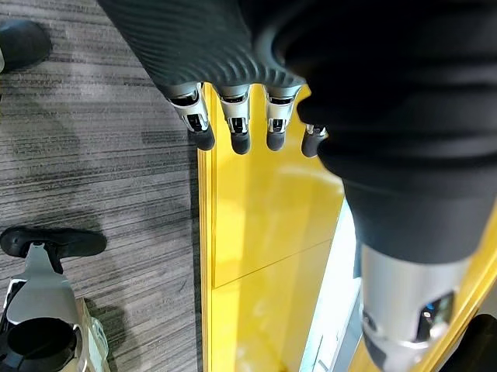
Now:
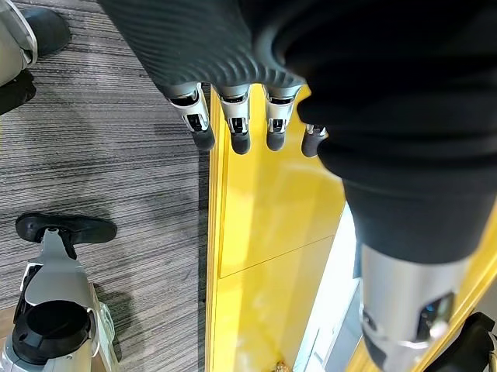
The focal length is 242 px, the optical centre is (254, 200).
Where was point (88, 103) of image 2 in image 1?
[71, 113]
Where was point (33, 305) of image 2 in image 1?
[15, 324]
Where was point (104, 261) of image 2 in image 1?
[94, 275]
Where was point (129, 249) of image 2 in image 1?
[120, 262]
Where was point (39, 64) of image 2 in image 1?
[20, 75]
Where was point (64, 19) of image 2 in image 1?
[44, 30]
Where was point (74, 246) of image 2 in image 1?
[61, 260]
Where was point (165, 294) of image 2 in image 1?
[160, 307]
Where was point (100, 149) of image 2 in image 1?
[86, 159]
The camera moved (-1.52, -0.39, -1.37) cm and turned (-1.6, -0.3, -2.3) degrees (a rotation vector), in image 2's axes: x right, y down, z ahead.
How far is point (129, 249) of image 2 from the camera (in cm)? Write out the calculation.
Match in image 1: (120, 262)
Lens distortion: small
Corrected for the turn = (120, 262) rotated by (1.6, 0.3, 2.3) degrees = (120, 249)
Disparity in x = 120 - 129 = -9 px, too small to triangulate
Depth ≈ 65.7 cm
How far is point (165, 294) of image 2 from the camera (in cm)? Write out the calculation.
Match in image 1: (160, 307)
Lens distortion: small
Corrected for the turn = (160, 307) rotated by (1.6, 0.3, 2.3) degrees = (159, 295)
Disparity in x = 159 - 165 = -6 px, too small to triangulate
Depth ≈ 79.1 cm
